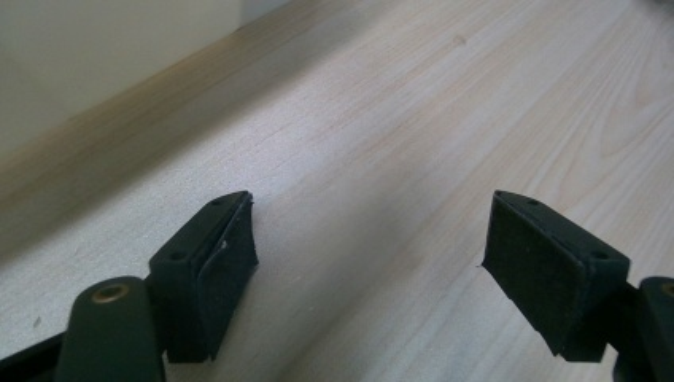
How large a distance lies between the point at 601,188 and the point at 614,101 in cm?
5.0

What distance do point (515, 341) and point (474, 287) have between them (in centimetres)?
2.4

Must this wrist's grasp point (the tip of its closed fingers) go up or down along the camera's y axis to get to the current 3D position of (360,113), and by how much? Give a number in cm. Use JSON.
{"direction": "up", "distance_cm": 3.6}

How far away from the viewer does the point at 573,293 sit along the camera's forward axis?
6.6cm

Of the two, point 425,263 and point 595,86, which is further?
point 595,86

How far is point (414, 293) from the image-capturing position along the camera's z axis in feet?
0.381

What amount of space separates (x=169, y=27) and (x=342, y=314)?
0.362 ft

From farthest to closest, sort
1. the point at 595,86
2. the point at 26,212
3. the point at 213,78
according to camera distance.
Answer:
the point at 595,86
the point at 213,78
the point at 26,212

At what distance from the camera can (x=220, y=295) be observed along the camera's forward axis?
0.235ft

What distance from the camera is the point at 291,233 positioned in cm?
11.1

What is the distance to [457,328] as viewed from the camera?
11.7cm

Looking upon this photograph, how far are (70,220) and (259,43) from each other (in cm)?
8.3

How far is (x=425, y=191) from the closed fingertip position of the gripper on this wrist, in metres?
0.028

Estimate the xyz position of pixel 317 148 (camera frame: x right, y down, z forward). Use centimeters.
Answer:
(-0.7, -1.5, 12.1)

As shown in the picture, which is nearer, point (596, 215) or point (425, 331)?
point (425, 331)

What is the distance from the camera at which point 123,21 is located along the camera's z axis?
0.109 metres

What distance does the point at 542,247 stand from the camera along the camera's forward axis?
0.244 ft

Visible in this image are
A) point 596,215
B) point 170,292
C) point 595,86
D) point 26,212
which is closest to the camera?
point 170,292

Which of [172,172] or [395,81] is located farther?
[395,81]

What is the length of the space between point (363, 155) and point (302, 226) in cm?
3.4

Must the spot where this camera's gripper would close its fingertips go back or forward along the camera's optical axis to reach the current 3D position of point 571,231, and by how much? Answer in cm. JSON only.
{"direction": "back", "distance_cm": 4.0}

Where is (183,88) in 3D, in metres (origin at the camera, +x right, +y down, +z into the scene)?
(-0.051, -0.034, 0.114)

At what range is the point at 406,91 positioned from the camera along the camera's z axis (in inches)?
5.40

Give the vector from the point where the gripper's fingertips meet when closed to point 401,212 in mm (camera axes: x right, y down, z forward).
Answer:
(13, 0, 9)

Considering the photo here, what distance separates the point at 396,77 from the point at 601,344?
0.107 meters

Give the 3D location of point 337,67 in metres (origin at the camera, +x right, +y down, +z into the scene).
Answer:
(0.000, -0.047, 0.132)

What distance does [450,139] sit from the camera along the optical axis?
13.7 centimetres
